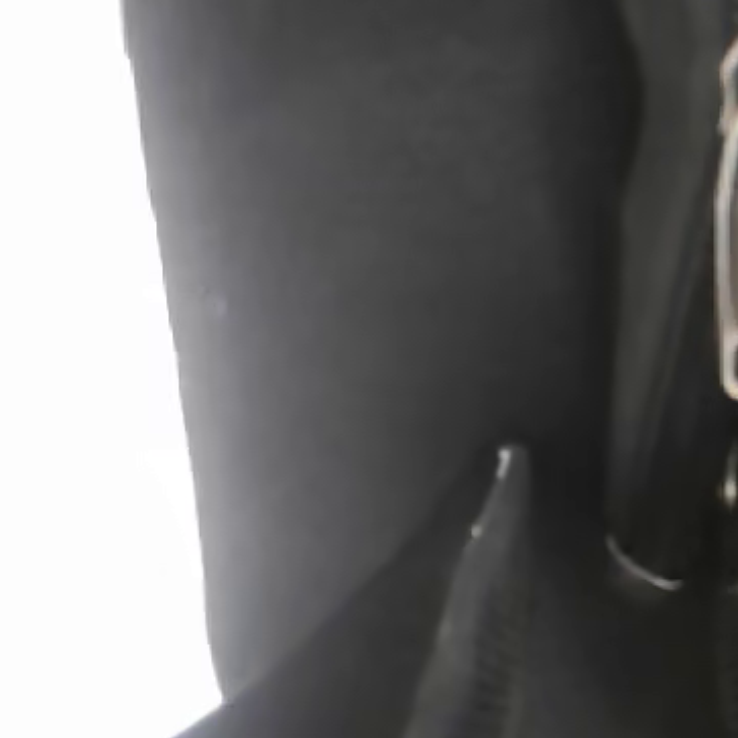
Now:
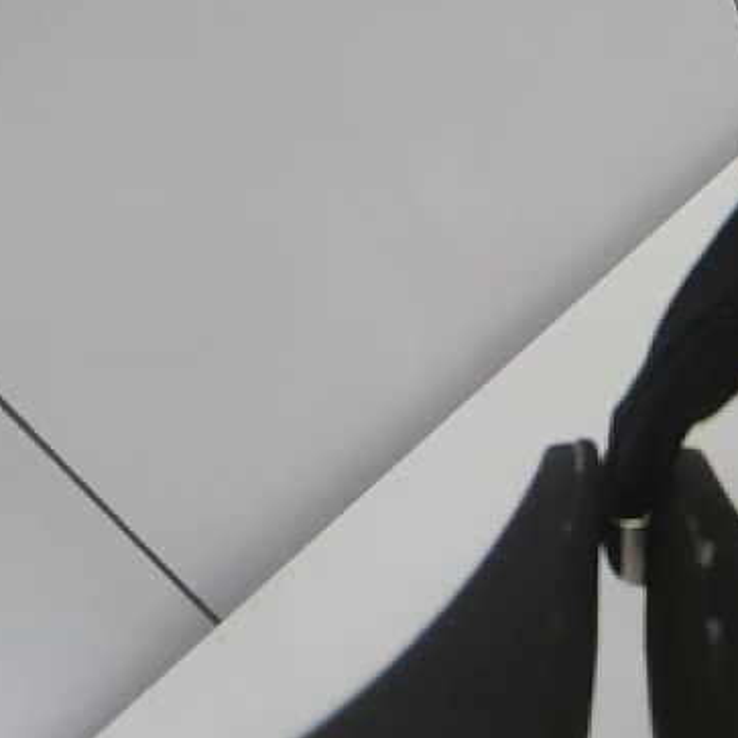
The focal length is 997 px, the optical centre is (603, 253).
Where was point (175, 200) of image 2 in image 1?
out of view
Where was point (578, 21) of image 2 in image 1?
out of view
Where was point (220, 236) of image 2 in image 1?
out of view
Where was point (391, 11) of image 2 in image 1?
out of view
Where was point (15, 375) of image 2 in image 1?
out of view
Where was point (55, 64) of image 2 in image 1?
out of view
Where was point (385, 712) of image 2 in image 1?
on the gripper
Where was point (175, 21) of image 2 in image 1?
out of view
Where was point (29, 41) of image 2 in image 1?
out of view
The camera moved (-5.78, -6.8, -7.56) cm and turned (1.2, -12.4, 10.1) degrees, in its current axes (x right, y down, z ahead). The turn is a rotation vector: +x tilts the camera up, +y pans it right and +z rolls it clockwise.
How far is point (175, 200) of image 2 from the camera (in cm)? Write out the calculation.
Match in image 1: out of view, so can't triangulate
Estimated depth ≈ 40.2 cm
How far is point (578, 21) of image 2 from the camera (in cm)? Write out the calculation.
Match in image 1: out of view, so can't triangulate
Estimated depth ≈ 50.5 cm
